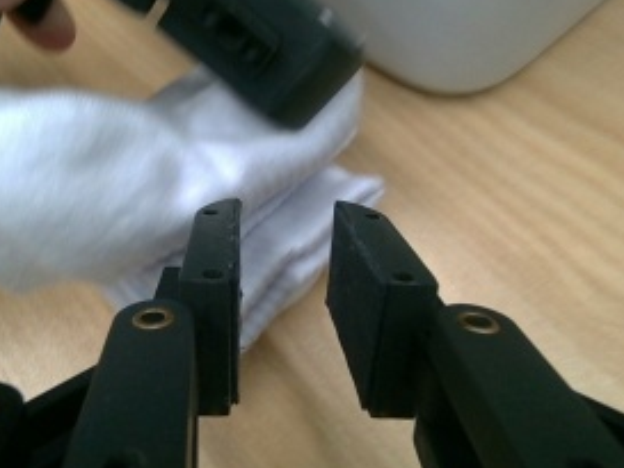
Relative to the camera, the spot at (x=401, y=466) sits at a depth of 12 cm.
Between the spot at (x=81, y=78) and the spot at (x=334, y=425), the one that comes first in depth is the spot at (x=334, y=425).
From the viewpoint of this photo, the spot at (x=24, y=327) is 13 cm away.
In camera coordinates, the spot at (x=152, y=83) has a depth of 18 cm.
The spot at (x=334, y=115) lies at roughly 12 cm from the camera.
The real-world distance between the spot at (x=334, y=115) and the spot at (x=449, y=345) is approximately 7 cm.
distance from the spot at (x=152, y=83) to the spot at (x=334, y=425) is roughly 14 cm
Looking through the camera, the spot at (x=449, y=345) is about 7 cm away.
